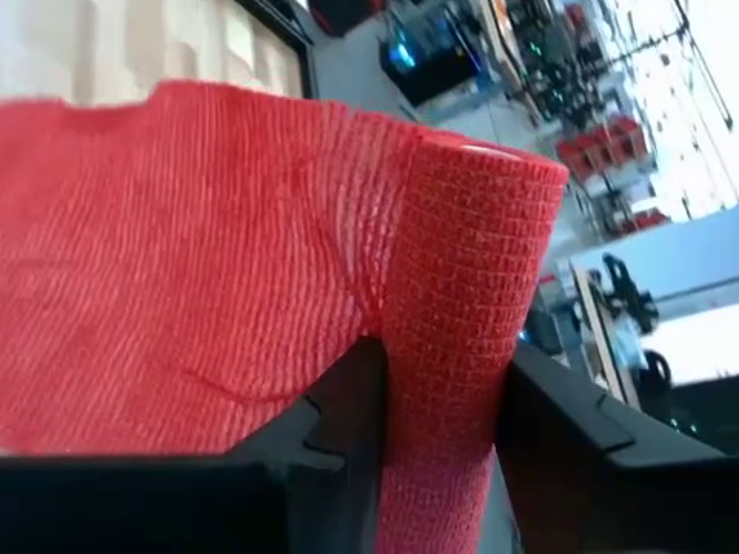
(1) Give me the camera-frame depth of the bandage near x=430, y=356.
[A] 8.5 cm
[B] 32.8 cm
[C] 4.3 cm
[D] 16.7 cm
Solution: A
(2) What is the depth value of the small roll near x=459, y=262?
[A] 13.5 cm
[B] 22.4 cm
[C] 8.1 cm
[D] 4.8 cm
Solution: C
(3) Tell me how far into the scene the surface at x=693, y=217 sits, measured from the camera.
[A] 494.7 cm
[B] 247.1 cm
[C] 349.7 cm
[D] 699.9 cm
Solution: C
